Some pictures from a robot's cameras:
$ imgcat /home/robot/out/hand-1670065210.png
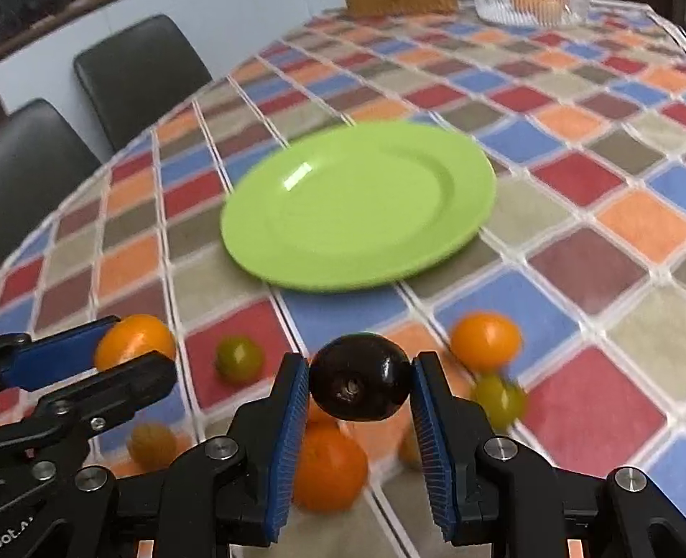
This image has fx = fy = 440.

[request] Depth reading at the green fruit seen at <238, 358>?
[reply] 245 mm
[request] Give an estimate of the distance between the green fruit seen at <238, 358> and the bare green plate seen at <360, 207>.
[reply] 163 mm
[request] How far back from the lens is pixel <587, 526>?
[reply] 62 mm
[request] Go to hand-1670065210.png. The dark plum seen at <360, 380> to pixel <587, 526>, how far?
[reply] 66 mm
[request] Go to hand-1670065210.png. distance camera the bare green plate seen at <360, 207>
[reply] 349 mm
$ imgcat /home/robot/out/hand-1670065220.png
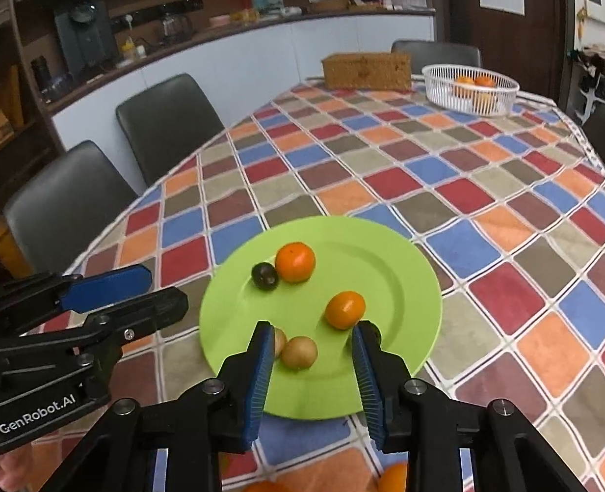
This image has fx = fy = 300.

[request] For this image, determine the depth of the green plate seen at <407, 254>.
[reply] 283 mm
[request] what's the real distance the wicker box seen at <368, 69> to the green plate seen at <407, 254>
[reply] 670 mm
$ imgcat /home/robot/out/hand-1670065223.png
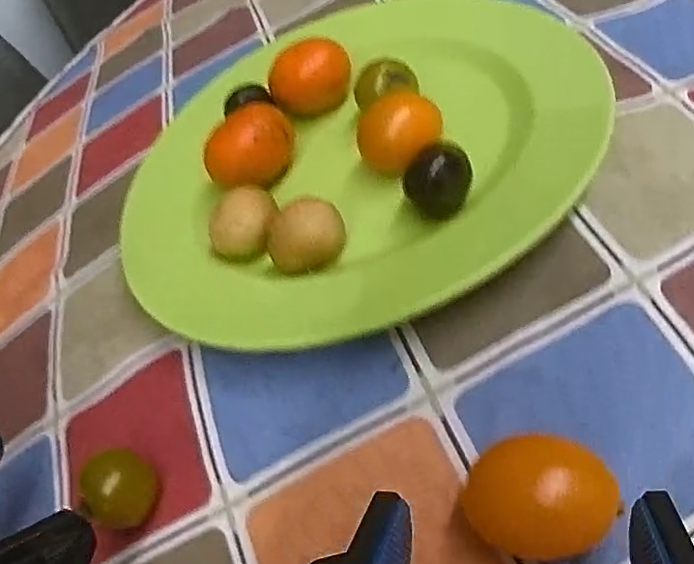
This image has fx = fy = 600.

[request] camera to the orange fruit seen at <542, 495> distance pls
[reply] 124 mm
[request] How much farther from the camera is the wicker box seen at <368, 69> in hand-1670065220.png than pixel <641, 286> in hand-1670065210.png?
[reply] 488 mm
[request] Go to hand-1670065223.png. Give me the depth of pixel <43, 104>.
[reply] 493 mm
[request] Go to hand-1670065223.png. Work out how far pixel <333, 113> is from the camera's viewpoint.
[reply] 280 mm
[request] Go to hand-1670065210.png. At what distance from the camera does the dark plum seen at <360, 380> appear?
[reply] 111 mm
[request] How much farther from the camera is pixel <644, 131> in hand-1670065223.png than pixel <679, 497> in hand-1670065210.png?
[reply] 68 mm
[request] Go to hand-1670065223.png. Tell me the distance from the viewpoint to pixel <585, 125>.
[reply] 201 mm
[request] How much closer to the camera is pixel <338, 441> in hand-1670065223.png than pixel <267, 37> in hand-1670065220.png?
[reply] 1233 mm
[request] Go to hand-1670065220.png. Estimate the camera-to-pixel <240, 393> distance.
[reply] 76 mm
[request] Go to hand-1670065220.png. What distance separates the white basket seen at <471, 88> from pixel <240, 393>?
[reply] 686 mm
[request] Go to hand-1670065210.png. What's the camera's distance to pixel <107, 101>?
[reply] 934 mm
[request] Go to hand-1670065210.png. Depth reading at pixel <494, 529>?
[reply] 64 mm
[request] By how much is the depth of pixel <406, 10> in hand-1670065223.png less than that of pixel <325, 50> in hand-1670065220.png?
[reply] 1324 mm
